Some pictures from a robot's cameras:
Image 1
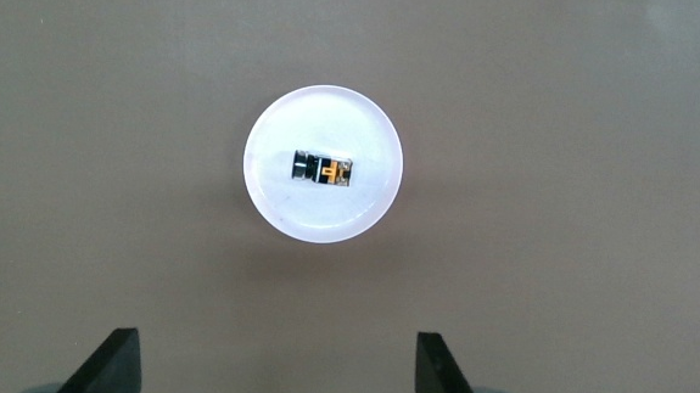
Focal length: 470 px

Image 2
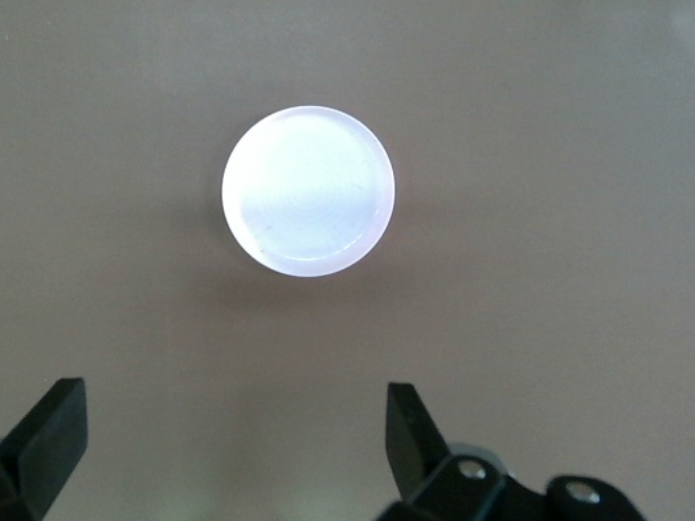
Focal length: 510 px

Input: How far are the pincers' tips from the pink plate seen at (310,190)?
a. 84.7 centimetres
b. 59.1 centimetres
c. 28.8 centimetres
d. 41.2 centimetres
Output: d.
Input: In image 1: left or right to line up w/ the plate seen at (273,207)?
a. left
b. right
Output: a.
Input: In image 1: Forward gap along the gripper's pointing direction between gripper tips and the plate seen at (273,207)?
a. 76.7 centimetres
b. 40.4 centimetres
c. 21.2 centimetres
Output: b.
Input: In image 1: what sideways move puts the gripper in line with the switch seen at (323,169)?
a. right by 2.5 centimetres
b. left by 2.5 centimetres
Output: a.
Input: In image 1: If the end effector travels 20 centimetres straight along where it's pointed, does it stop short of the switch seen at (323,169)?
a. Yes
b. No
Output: a.
